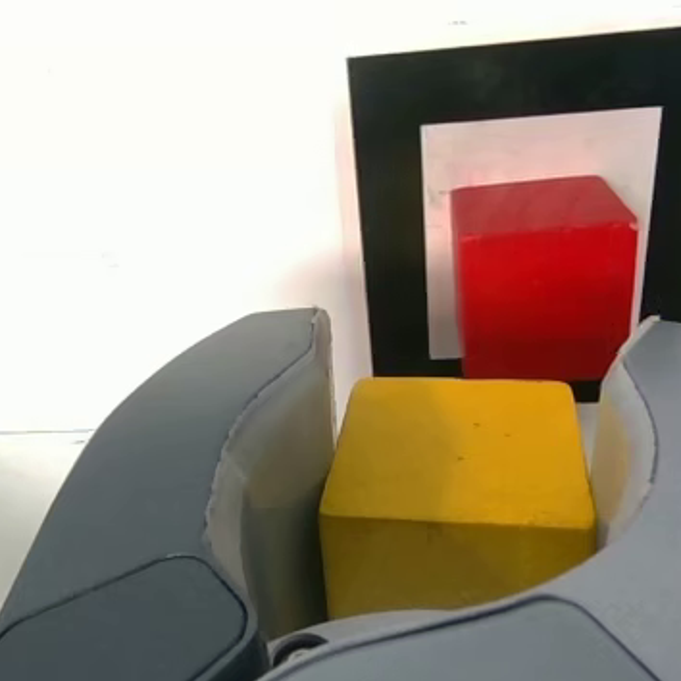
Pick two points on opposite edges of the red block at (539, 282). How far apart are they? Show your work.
True size ≈ 4.0 cm
Edge pixels: (457, 288), (637, 276)
Apparent size = √((637 − 457)² + (288 − 276)²) = 180 px
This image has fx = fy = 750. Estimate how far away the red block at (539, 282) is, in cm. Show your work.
Depth = focal length × true size ÷ apparent size = 750 × 4.0 ÷ 180 = 16.7 cm
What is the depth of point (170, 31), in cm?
19.2
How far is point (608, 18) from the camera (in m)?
0.181
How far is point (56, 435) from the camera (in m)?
0.261
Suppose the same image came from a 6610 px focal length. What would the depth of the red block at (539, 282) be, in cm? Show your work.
Depth = focal length × true size ÷ apparent size = 6610 × 4.0 ÷ 180 = 146.9 cm
